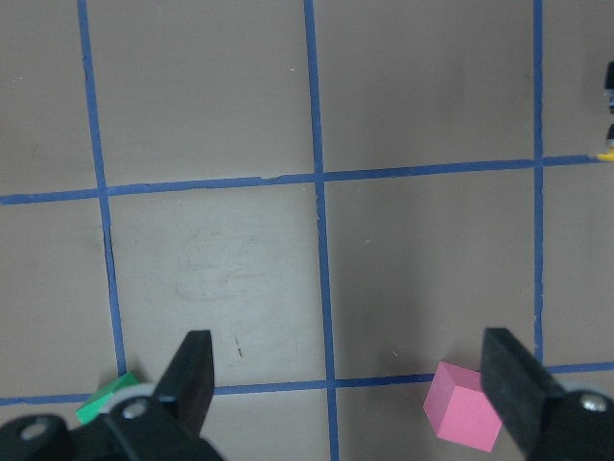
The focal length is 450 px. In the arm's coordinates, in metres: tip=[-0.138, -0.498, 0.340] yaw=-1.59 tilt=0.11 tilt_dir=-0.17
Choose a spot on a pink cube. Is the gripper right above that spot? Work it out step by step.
Pink cube: at (463, 418)
Going straight down, the gripper lands at: (327, 235)
Offset right in the picture ≈ 0.135 m
Offset up in the picture ≈ -0.182 m
Picture right, in the arm's axes = (cos(yaw), sin(yaw)) = (cos(-1.59), sin(-1.59)) = (-0.019, -1.000)
Picture up, in the arm's axes = (-sin(yaw), cos(yaw)) = (1.000, -0.019)
Move = offset right × picture right + offset up × picture up = 0.135 × (-0.019, -1.000) + (-0.182) × (1.000, -0.019) = (-0.185, -0.132) m
New position = tip + move = (-0.138, -0.498) + (-0.185, -0.132) = (-0.323, -0.630) m
Distance to move = √((-0.185)² + (-0.132)²) = 0.227 m
Lined up (within 0.02 m)? 0.227 ≥ 0.02, so no
